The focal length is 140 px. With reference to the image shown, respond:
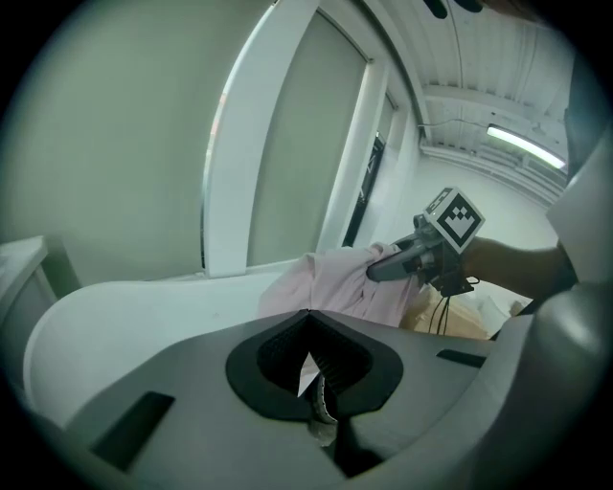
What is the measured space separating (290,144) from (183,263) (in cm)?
103.4

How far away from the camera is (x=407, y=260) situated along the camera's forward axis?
0.20 meters

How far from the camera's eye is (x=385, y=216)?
7.121 ft

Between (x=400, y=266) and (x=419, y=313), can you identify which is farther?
(x=419, y=313)

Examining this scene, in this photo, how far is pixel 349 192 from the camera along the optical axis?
1.30 metres

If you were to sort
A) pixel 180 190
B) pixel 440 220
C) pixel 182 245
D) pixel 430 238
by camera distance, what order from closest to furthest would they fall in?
1. pixel 440 220
2. pixel 430 238
3. pixel 180 190
4. pixel 182 245

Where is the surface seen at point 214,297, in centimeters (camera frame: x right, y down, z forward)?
(-51.0, 30.0, 68.5)

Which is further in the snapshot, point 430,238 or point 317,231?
point 317,231

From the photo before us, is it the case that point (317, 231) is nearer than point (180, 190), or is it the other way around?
point (180, 190)

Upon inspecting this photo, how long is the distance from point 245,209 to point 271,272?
44.7 cm

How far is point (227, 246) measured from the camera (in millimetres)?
712

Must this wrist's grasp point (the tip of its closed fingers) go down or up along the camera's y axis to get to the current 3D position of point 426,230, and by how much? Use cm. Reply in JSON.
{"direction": "up", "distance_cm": 7.3}

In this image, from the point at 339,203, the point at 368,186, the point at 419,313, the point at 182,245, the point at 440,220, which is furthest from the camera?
the point at 368,186

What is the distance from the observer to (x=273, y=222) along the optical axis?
3.493 feet

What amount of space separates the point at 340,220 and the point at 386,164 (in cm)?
137.9

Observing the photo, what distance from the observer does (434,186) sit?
8.264 ft

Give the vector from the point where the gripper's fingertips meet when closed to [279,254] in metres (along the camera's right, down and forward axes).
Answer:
(-0.250, 0.046, 1.121)

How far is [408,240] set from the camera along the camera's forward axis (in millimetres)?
229

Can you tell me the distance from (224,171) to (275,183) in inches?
16.62

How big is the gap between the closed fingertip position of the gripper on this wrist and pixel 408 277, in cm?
17.9

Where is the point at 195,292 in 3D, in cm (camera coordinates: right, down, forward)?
(-56.7, 25.4, 61.0)

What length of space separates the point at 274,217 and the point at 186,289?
0.73 m

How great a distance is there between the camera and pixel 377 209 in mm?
2017

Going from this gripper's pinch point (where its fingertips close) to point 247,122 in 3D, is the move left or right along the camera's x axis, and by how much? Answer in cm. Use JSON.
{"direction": "left", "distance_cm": 27.9}

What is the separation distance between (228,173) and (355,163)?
44.44 inches

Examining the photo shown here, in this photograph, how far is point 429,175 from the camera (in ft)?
8.38

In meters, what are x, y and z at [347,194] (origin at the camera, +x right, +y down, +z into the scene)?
(0.380, -0.457, 1.310)
